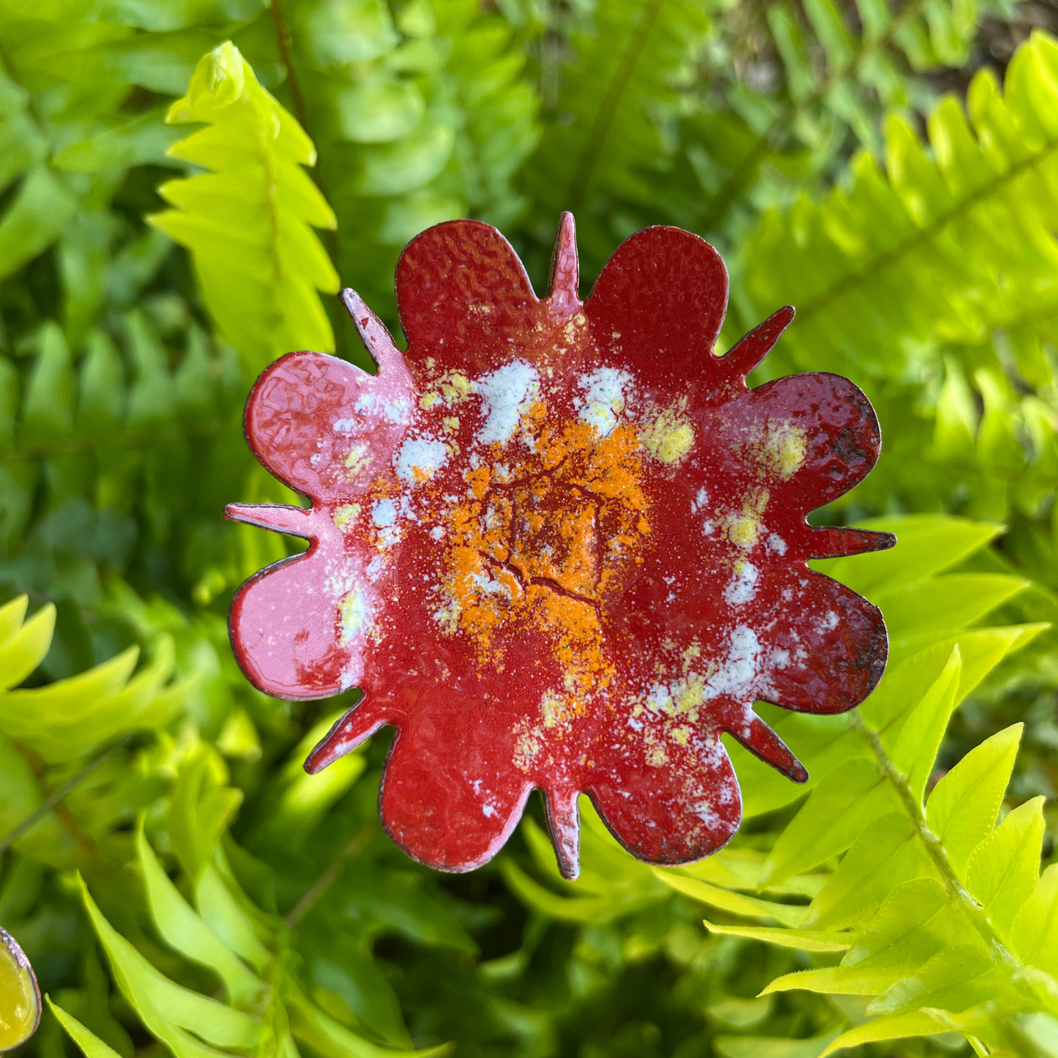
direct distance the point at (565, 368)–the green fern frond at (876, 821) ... 0.073 m.
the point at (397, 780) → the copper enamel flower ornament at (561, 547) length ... 0.035 m.
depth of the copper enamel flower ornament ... 0.160 m.
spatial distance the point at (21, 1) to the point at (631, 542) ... 0.123 m.
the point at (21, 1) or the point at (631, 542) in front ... The point at (631, 542).
